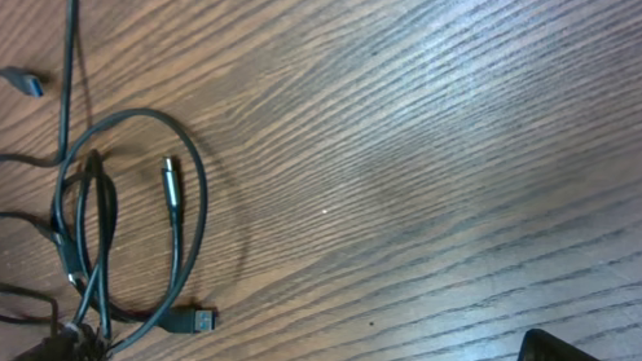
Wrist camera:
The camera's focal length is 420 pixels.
Seen from the camera, pixel x=254, y=247 lies at a depth of 9.3 in.
Relative to the camera, pixel x=363, y=296 sits at a depth of 8.5 in.
The actual distance between pixel x=599, y=39 and pixel x=254, y=247 is close to 7.3 in.
Relative to the camera, pixel x=546, y=267 sits at a depth of 7.1 in.
The depth of pixel x=599, y=39 is 6.2 in.
Of pixel x=453, y=316 and pixel x=102, y=172, the camera is farther from pixel x=102, y=172.
From the lens, pixel x=592, y=300 is about 6.9 in away.
